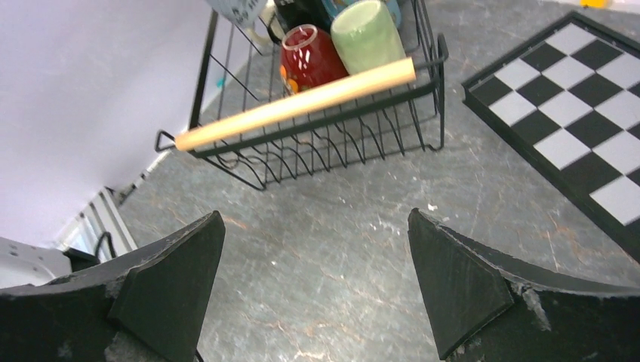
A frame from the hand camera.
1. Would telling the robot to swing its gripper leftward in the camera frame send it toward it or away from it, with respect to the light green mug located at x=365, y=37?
away from it
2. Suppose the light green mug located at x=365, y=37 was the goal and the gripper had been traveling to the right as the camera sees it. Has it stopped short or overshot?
stopped short
